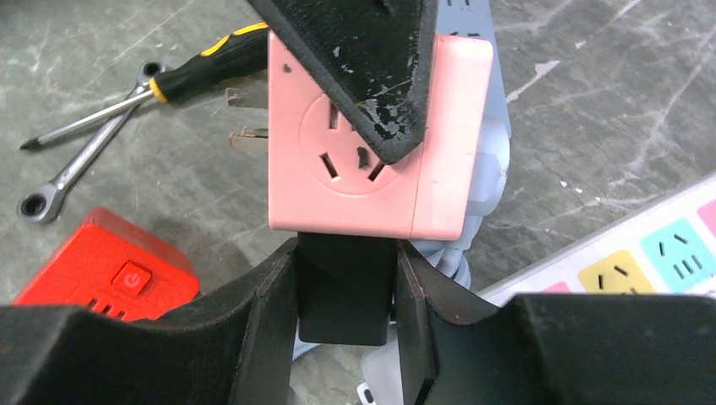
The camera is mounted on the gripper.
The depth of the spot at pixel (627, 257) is 8.0in.
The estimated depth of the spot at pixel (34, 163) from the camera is 9.9in.
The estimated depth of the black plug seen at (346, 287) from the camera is 5.1in.
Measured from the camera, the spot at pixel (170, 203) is 9.6in away.
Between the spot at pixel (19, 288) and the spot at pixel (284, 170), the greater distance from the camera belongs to the spot at pixel (19, 288).
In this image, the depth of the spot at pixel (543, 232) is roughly 9.4in.
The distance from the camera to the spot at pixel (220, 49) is 9.7in.
